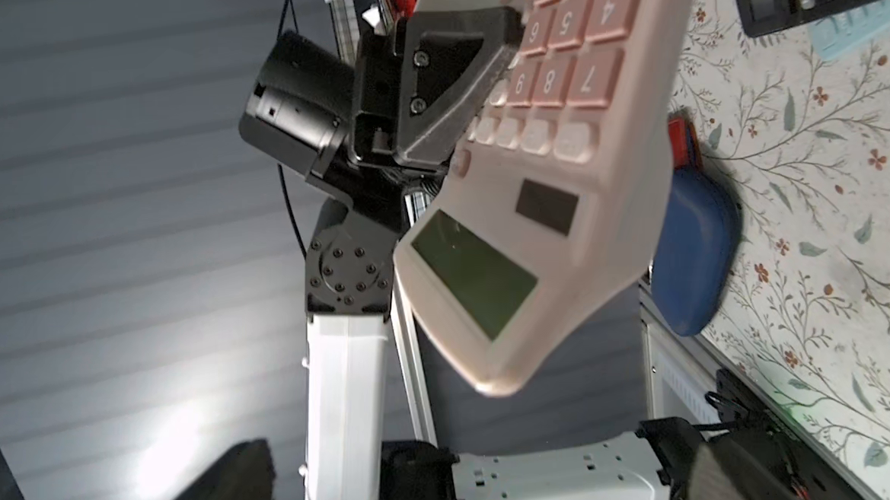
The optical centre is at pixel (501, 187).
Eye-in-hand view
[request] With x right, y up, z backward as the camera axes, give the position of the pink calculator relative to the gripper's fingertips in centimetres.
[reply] (1.3, 3.8, -4.5)
